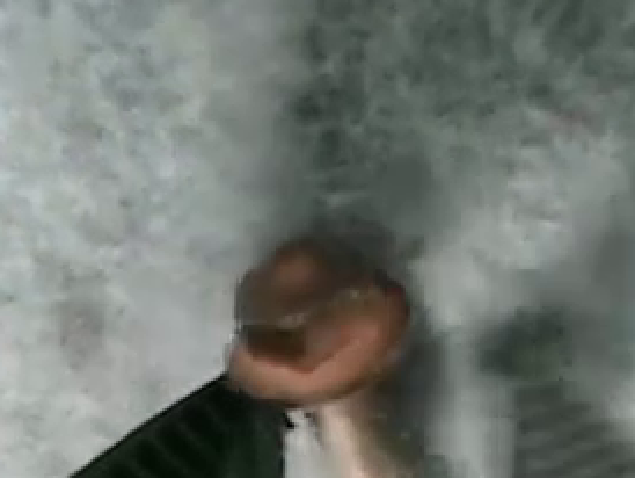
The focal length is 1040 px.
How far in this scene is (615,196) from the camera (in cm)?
10.8

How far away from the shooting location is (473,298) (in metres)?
0.114

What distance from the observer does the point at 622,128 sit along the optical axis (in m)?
0.104

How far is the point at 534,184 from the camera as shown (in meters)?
0.108

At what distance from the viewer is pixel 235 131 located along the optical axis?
0.107 m

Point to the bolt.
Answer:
(358, 462)

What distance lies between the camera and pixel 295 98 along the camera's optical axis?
0.105m

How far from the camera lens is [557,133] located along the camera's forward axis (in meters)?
0.105

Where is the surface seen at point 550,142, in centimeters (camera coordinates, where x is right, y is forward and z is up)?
(2.3, 10.6, 1.0)

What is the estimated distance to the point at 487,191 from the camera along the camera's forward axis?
108mm

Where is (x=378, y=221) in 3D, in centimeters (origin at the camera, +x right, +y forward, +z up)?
(0.7, 11.1, 0.2)
